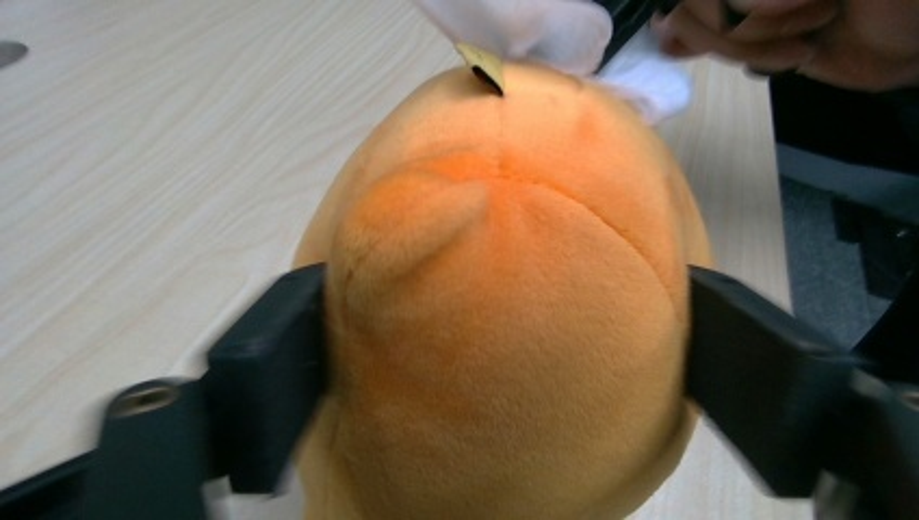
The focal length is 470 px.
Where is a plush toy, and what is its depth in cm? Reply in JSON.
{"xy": [506, 232], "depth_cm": 7.5}
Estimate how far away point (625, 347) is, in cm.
7.7
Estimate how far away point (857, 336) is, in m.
1.01
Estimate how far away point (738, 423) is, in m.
0.08
